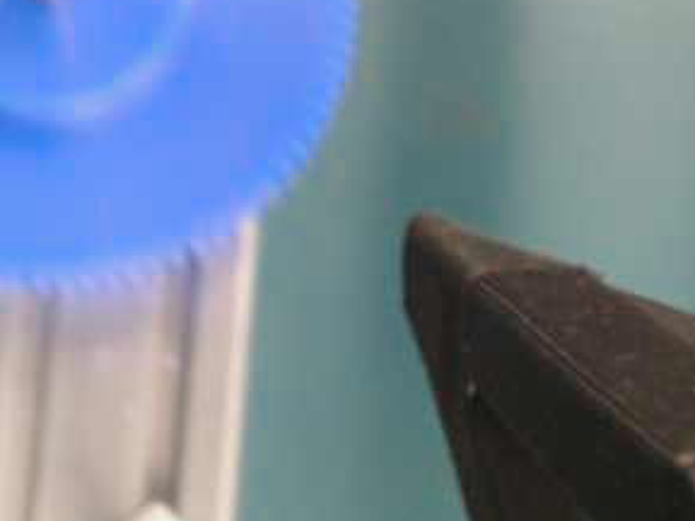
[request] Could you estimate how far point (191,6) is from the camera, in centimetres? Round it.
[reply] 32 centimetres.
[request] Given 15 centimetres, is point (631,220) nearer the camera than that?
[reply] Nope.
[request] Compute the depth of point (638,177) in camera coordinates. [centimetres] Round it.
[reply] 37 centimetres.
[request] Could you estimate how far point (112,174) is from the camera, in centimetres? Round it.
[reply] 32 centimetres.
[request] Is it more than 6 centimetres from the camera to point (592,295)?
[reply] Yep.
